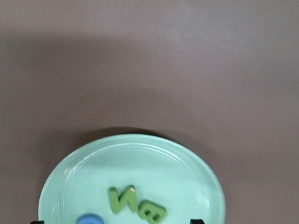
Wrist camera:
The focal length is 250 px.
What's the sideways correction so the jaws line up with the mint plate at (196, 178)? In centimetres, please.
Just about 8.0 centimeters right.
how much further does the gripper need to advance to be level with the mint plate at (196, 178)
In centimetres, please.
About 10.4 centimeters.
